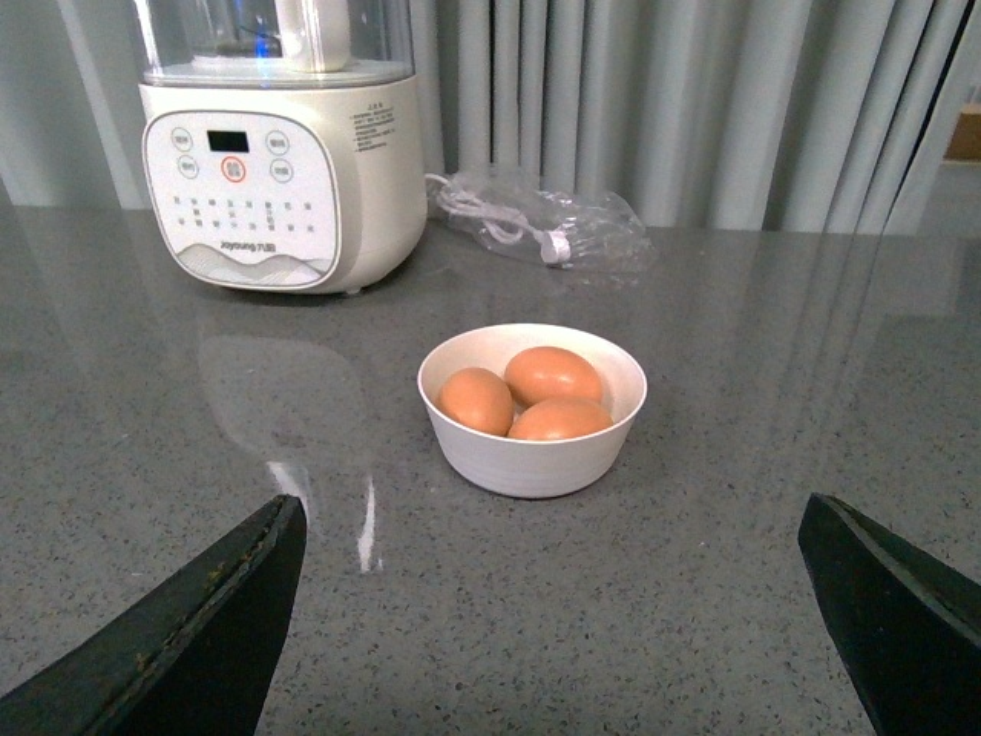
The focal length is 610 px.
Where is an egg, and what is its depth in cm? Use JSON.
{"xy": [554, 374], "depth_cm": 34.2}
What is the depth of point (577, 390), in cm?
33.7
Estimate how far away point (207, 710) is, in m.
0.075
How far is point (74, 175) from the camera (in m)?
0.767
